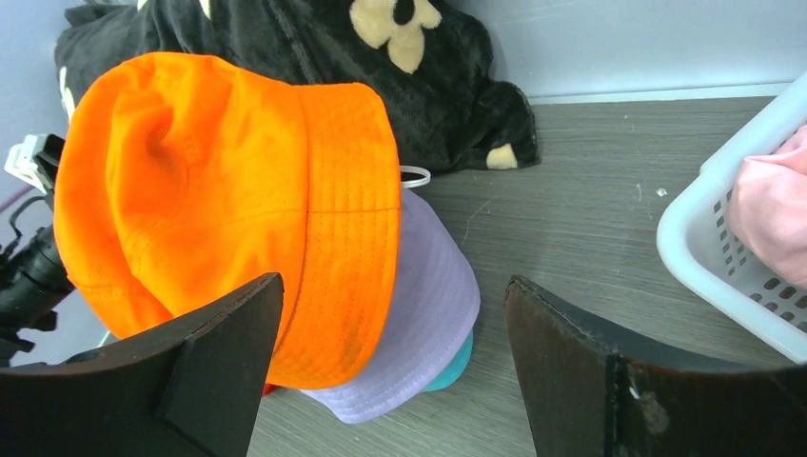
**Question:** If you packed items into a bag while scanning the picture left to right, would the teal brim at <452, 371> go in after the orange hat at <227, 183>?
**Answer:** yes

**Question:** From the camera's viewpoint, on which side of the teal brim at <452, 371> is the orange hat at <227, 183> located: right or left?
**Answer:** left

